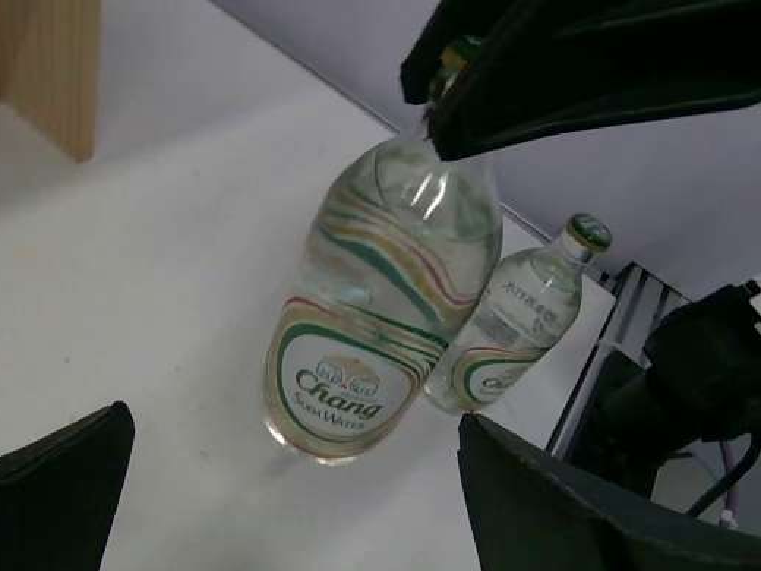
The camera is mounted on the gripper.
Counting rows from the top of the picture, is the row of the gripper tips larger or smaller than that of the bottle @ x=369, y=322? The row number is larger for the gripper tips.
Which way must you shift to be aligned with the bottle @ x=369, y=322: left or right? Right, that's it.
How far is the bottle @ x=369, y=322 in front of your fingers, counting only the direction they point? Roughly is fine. 5cm or so.
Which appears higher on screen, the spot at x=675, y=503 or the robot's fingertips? In the picture, the robot's fingertips appear higher than the spot at x=675, y=503.
